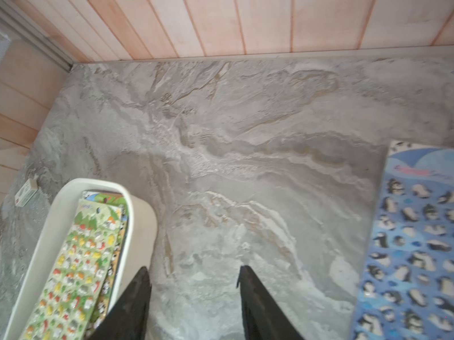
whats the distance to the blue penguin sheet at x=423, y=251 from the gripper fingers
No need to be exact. About 19 centimetres straight-line.
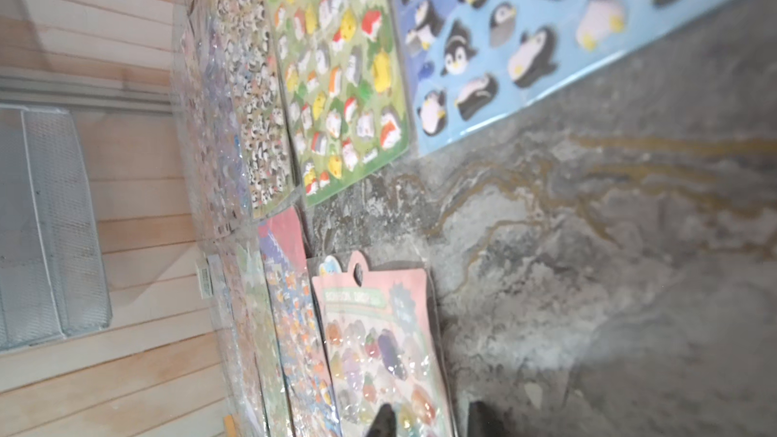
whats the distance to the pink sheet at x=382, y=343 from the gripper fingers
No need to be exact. About 5 centimetres straight-line.
